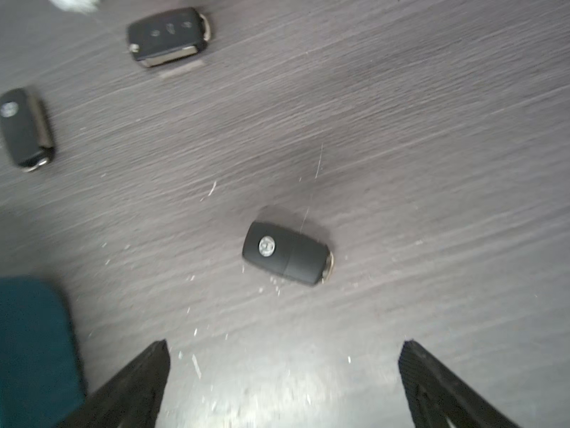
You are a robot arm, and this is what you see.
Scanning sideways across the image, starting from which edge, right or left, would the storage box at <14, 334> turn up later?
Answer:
right
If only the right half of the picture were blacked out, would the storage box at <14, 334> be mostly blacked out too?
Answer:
no
